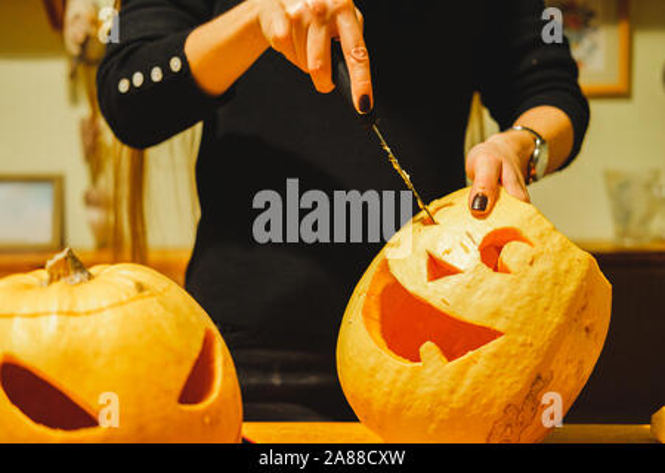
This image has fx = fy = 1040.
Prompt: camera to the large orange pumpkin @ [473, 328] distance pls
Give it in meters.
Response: 0.969 m, roughly.

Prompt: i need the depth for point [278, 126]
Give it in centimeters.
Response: 132.1 cm.

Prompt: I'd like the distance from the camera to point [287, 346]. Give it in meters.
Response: Its depth is about 1.280 m.

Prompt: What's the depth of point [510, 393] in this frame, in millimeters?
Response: It's 895 mm away.

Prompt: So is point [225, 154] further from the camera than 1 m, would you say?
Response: Yes

